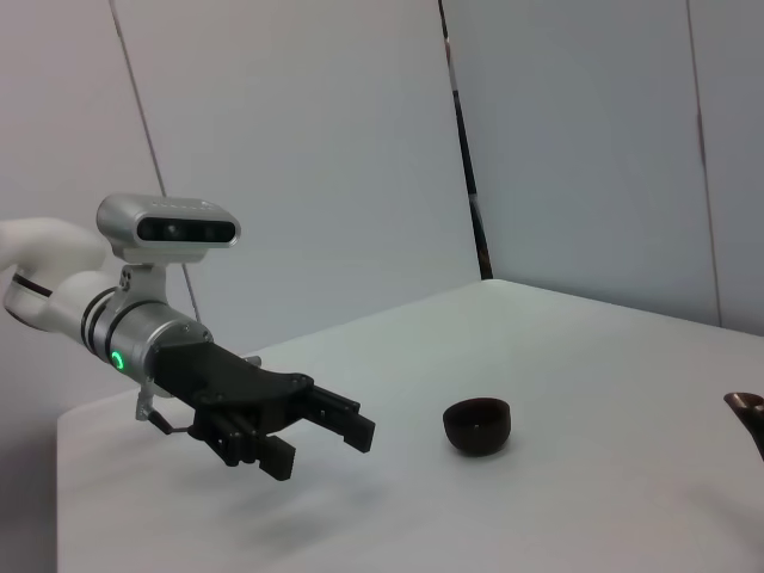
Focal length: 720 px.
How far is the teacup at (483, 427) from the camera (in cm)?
52.4
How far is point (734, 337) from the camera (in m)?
0.669
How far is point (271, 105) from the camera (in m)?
0.874
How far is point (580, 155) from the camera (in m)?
0.816
